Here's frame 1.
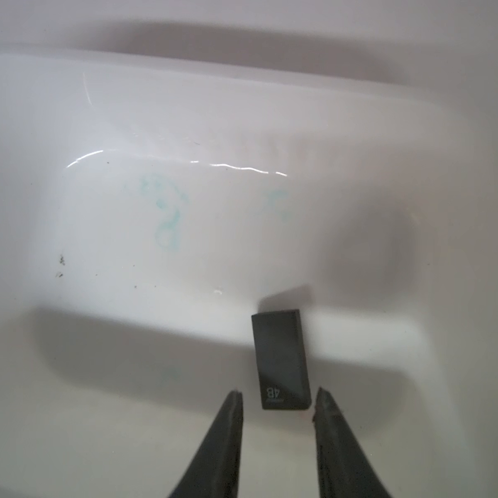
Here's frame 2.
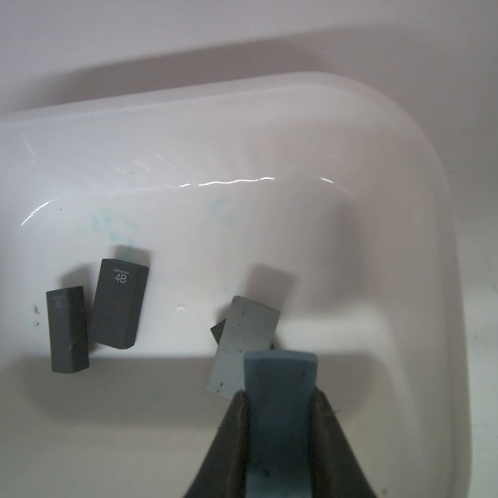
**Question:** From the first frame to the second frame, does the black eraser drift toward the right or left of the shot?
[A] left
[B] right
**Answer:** A

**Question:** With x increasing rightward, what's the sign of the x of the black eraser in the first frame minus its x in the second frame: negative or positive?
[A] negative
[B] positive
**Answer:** B

